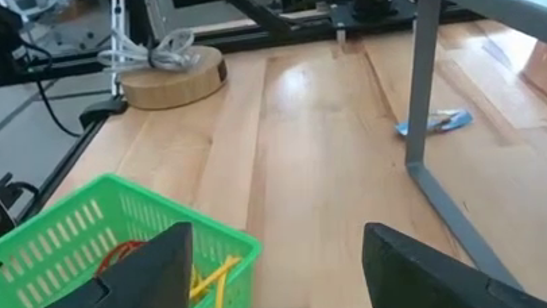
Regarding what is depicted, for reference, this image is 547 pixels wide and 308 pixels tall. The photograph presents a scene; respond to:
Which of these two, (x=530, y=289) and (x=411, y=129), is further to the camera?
(x=411, y=129)

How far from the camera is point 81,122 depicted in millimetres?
549

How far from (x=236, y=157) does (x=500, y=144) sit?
230 millimetres

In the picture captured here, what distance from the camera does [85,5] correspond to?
4186 mm

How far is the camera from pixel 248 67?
618mm

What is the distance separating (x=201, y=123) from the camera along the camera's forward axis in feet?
1.602

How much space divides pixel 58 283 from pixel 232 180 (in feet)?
0.531

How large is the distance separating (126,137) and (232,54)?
0.251 m

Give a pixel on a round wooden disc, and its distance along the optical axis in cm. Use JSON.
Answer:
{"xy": [170, 79], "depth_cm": 53.2}

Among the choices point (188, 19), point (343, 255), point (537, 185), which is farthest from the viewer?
point (188, 19)

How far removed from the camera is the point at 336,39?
66.7cm

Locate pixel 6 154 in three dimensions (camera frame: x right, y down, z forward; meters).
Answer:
(-1.470, 0.003, 2.296)

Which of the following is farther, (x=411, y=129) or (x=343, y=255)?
(x=411, y=129)

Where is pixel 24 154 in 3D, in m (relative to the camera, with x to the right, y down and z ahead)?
(-1.341, 0.003, 2.262)

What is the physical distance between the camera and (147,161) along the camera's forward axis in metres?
0.434

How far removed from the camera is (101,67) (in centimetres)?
70.0

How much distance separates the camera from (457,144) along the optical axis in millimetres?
389

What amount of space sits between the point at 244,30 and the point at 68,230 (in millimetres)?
490
